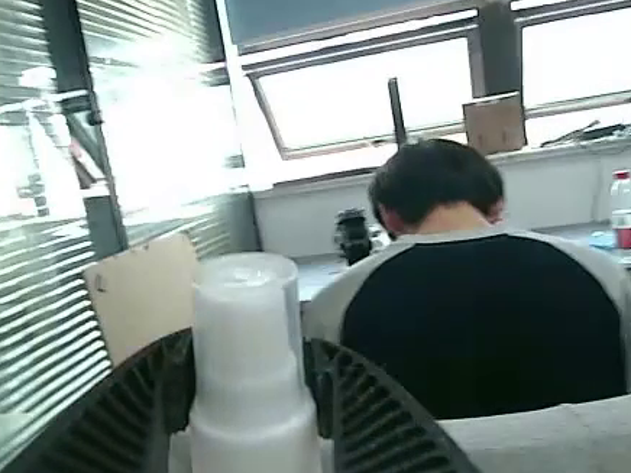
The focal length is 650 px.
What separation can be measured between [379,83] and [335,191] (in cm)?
41.9

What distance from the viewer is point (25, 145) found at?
1.145 m

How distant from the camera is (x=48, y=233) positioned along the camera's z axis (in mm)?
1176

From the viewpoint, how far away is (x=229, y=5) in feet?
7.304

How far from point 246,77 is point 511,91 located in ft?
3.054

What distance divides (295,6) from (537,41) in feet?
2.725

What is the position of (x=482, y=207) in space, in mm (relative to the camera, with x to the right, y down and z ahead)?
(246, -43, 981)

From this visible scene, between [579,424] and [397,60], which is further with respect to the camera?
[397,60]

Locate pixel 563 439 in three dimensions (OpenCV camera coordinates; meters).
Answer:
(0.183, 0.150, 0.495)

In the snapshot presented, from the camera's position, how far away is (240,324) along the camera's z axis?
0.121 m

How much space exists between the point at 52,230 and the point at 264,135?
1291 mm

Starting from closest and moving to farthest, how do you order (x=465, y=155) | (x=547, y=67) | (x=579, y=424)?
(x=579, y=424), (x=465, y=155), (x=547, y=67)

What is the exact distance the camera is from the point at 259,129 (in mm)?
2389

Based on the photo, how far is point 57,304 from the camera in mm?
1164

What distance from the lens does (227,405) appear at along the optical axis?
0.408ft

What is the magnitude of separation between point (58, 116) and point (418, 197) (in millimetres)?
726

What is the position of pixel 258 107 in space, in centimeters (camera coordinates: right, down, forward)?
(-21.0, -47.2, 238.2)

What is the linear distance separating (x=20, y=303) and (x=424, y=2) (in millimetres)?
1640

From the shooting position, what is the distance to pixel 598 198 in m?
2.211

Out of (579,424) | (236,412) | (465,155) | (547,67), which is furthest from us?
(547,67)

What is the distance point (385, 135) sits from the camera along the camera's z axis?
237.2cm

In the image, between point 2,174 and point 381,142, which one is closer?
point 2,174
